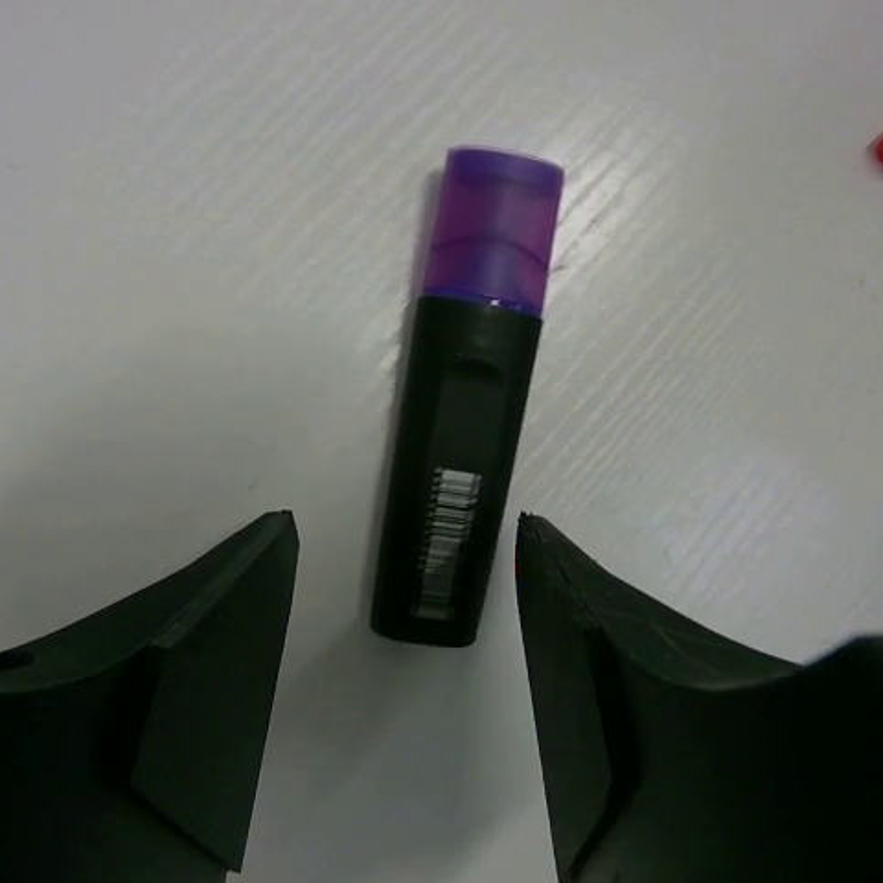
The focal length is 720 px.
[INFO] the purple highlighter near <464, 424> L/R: Right
